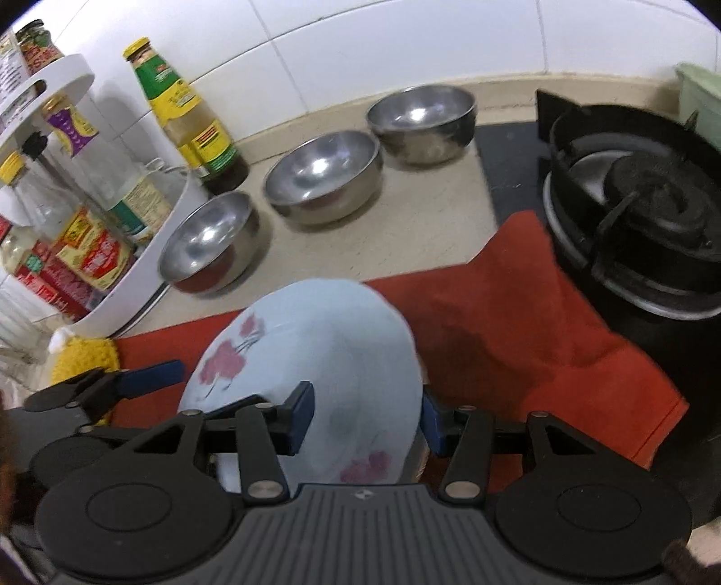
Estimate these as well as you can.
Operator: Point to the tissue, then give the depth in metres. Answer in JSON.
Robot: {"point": null, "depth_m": null}
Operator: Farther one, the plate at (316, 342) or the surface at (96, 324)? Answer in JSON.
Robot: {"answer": "surface at (96, 324)"}
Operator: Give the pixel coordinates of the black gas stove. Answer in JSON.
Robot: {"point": [640, 216]}
